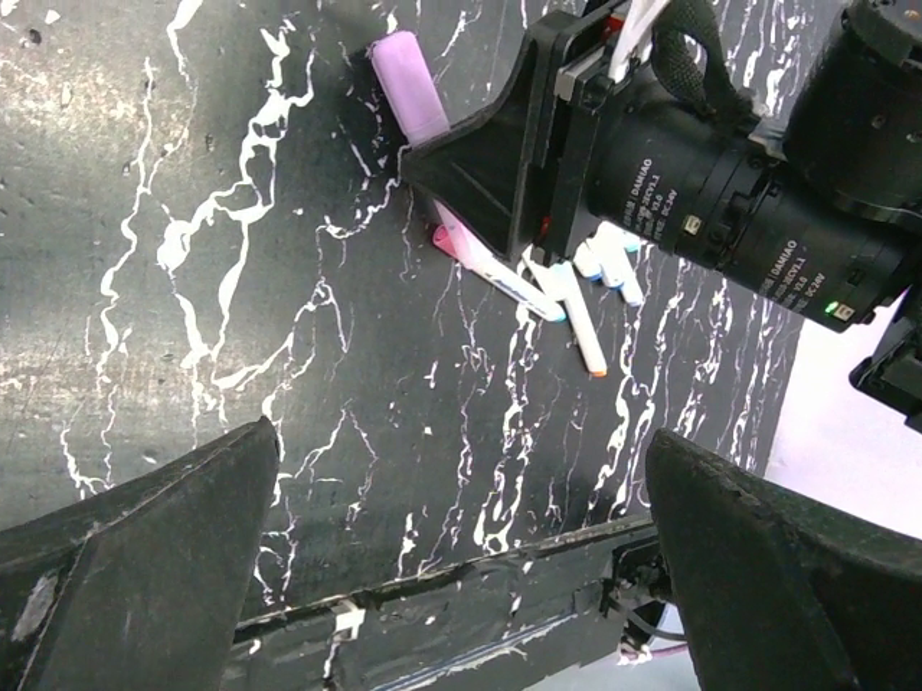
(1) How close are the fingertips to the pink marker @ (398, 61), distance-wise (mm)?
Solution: about 200 mm
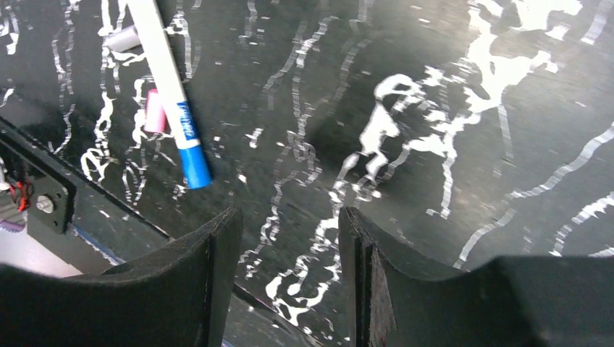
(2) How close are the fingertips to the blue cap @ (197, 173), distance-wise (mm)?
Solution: about 110 mm
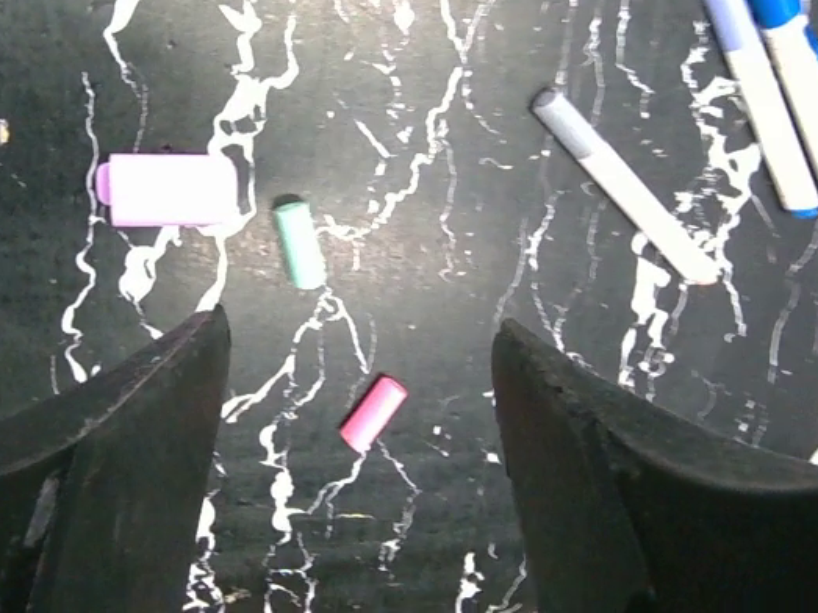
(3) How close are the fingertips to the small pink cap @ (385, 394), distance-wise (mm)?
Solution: about 135 mm
